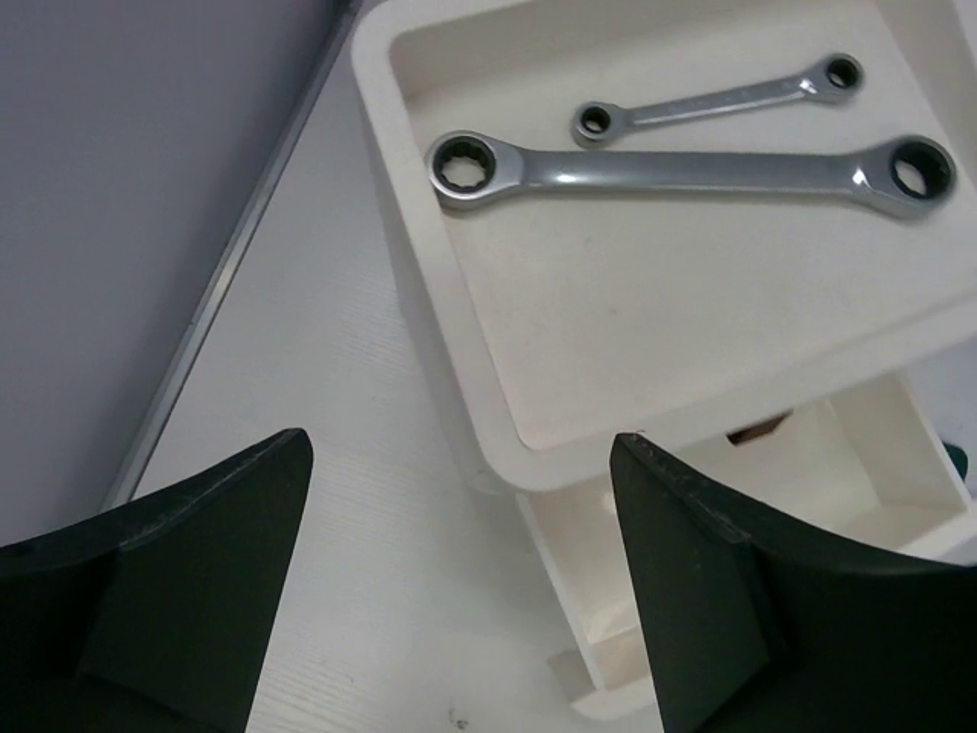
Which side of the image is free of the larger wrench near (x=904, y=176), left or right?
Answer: Left
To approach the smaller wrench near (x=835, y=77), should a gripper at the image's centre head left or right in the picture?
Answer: Right
